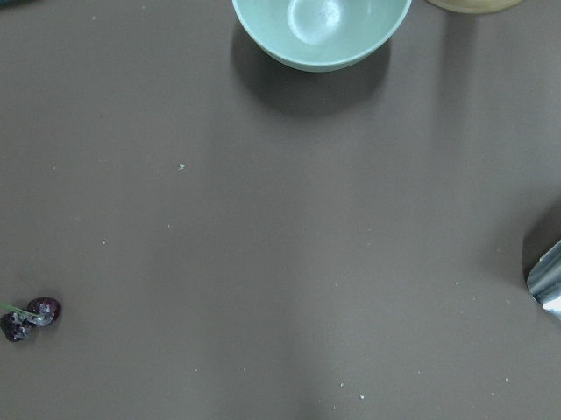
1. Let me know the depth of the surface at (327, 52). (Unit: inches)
13 in
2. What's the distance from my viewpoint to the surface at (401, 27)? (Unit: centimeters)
34 cm
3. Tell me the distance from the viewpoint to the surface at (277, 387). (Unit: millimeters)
340 mm
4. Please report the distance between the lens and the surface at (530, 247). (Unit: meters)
0.33 m
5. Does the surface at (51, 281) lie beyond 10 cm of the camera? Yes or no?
yes
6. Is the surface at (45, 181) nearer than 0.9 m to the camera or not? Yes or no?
yes
